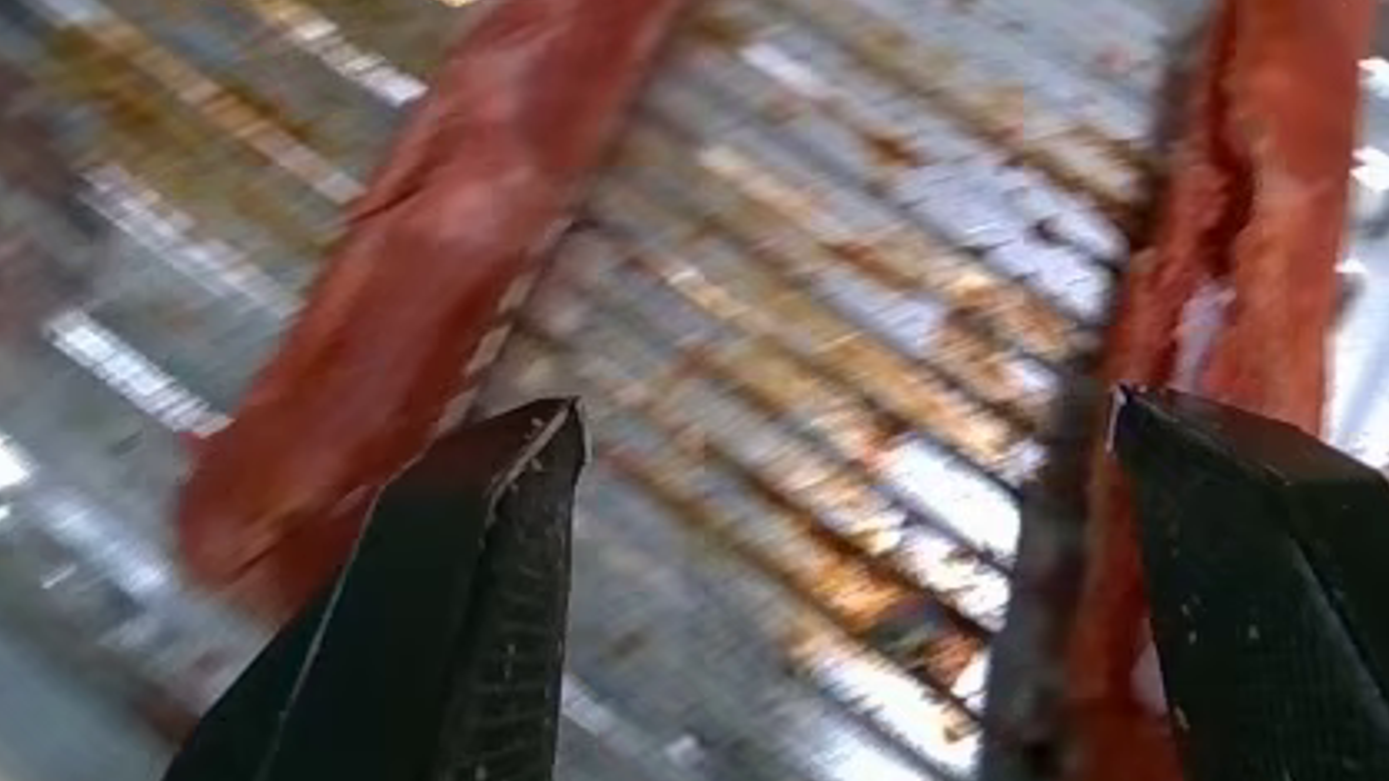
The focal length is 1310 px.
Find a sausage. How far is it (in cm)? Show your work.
Position in the image: (526, 108)
Edge pixels: (400, 133), (560, 228)
Apparent size = sqrt((560 - 400)^2 + (228 - 133)^2) = 186 px
Real size: about 1.9 cm
Depth = focal length * real size / apparent size = 1310 * 1.9 / 186 = 13.4 cm
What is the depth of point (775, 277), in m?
0.151
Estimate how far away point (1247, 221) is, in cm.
14.2
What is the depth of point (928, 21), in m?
0.166
